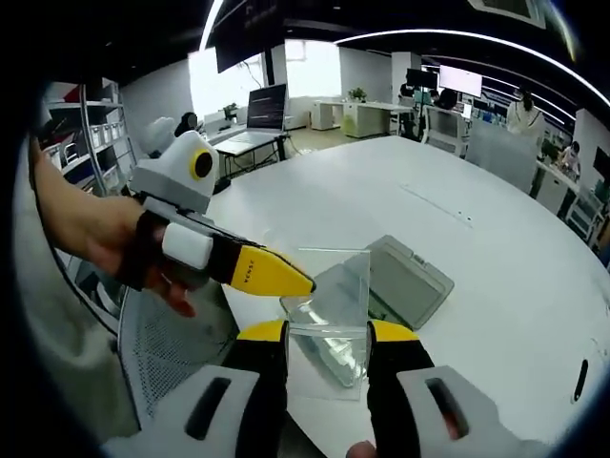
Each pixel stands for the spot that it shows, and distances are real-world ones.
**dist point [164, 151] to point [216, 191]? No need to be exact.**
Approx. 62 centimetres.

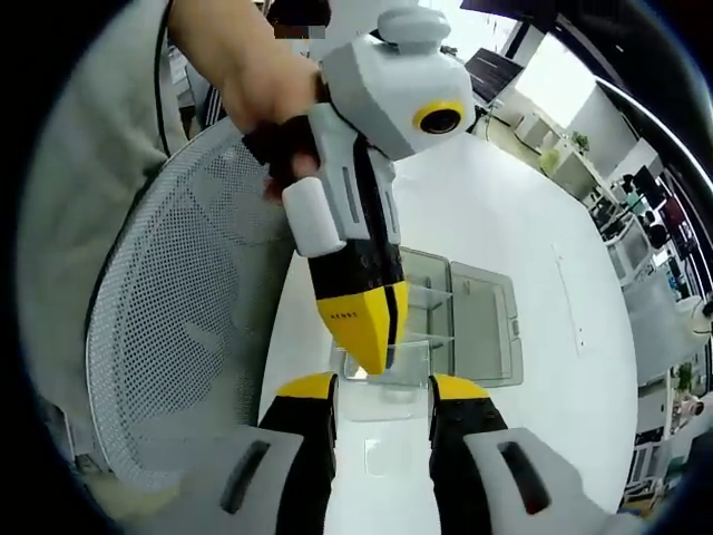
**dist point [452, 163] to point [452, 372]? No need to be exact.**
Approx. 50 centimetres.

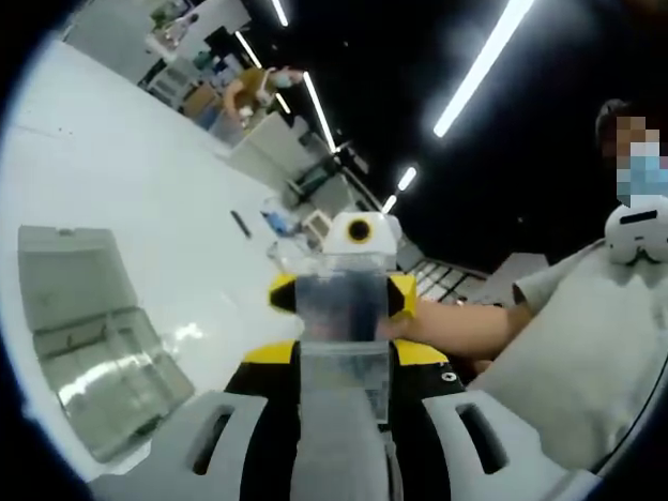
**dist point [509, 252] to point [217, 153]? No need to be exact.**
Approx. 436 centimetres.

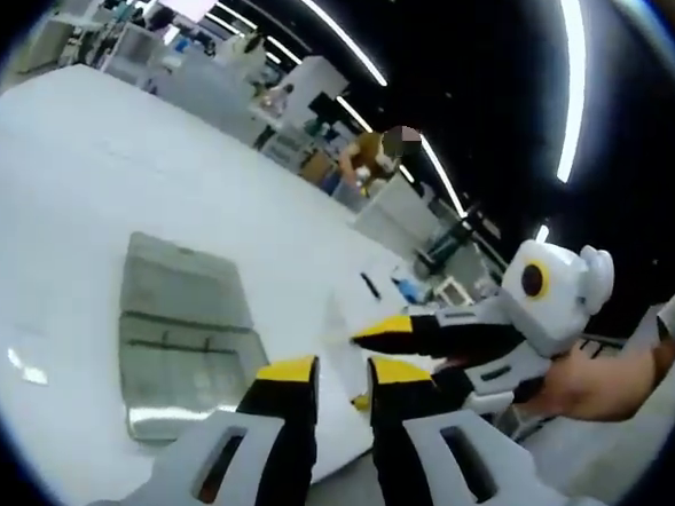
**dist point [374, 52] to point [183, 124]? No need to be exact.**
Approx. 418 centimetres.

